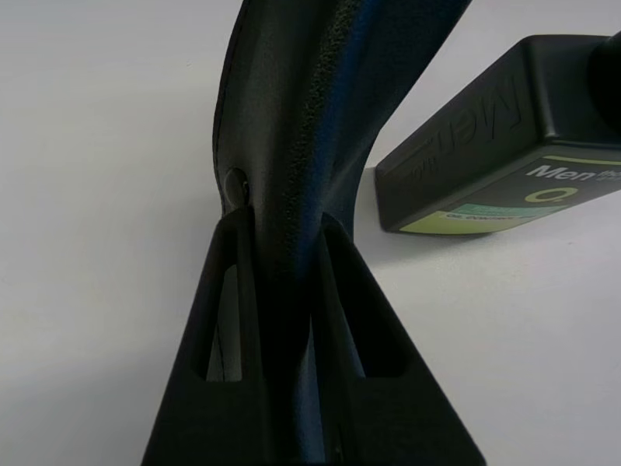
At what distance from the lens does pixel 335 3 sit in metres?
0.075

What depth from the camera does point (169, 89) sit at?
0.742ft

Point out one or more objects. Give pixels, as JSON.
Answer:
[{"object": "matte black glasses case", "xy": [329, 76]}]

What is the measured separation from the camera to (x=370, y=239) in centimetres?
23.3

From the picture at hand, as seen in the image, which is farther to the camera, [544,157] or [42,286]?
[42,286]

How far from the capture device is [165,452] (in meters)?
0.060

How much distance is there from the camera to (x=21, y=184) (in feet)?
0.641

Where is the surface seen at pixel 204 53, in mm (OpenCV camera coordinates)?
(-51, -86, 237)

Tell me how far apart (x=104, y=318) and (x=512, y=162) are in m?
0.155

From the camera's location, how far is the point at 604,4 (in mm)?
318

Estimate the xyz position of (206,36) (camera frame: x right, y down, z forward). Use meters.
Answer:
(-0.051, -0.095, 0.240)

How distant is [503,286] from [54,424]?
0.205 m

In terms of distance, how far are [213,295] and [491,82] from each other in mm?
108

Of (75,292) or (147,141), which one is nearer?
(75,292)

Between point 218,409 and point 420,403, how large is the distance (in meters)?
0.028

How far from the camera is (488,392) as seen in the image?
0.761 ft

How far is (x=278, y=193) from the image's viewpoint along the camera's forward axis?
0.289 ft

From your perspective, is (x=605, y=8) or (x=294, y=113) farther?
(x=605, y=8)
